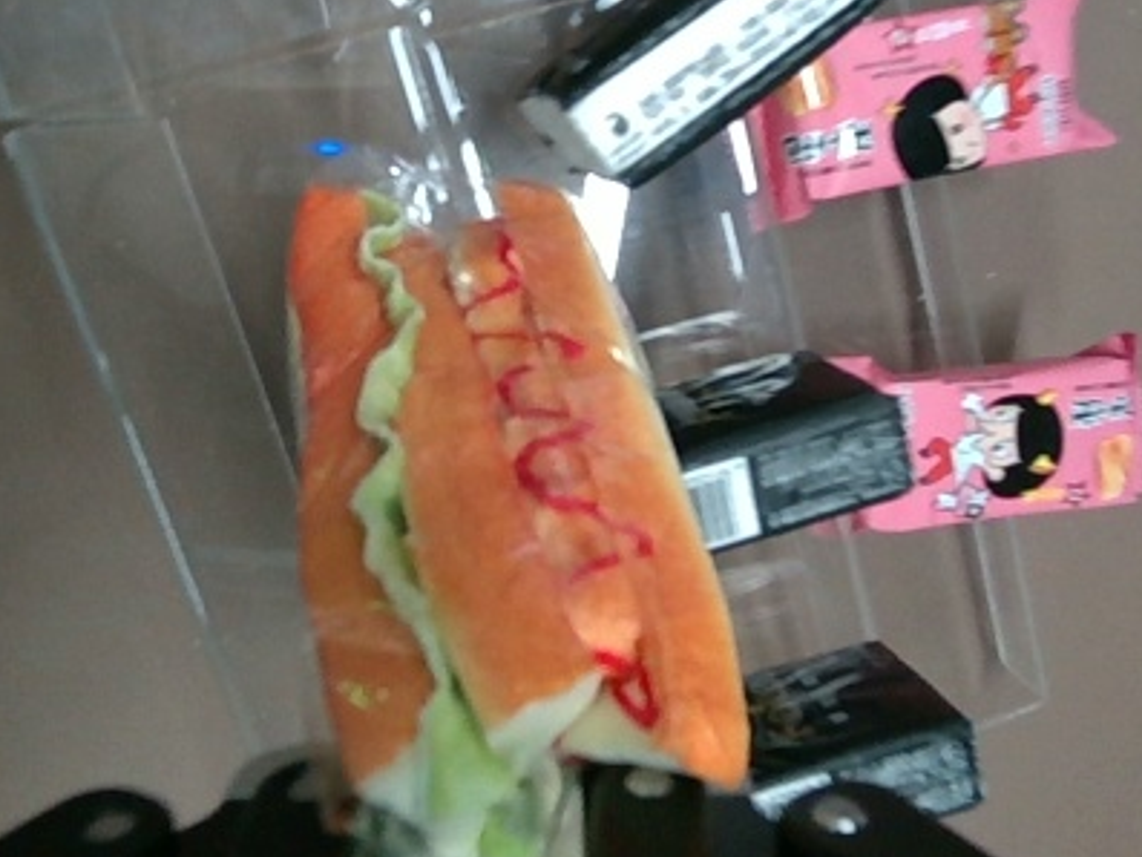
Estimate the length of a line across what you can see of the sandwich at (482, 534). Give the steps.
Physical size ≈ 4.6 cm
Opposite edges: (302, 582), (680, 483)
Size in the image = √((680 − 302)² + (582 − 483)²) = 391 px
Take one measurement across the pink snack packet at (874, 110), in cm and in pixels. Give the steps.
Physical size ≈ 9.7 cm
Opposite edges: (754, 140), (1070, 63)
Size in the image = √((1070 − 754)² + (140 − 63)²) = 325 px
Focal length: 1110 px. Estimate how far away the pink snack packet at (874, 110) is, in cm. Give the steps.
Distance from the camera = focal length × physical size / size in the image = 1110 × 9.7 / 325 = 33.1 cm
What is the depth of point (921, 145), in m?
0.32
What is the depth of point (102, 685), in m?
0.36
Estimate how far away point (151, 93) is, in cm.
20.5
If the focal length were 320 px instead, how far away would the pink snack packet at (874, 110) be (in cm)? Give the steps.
Distance from the camera = focal length × physical size / size in the image = 320 × 9.7 / 325 = 9.6 cm
